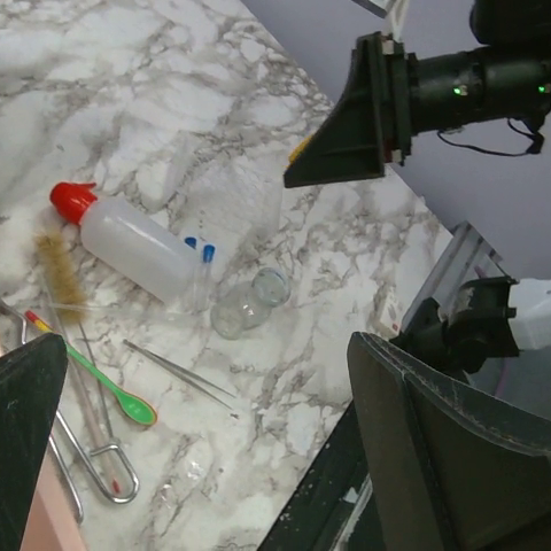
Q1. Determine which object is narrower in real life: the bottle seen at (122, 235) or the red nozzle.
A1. red nozzle

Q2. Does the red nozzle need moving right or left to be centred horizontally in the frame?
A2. right

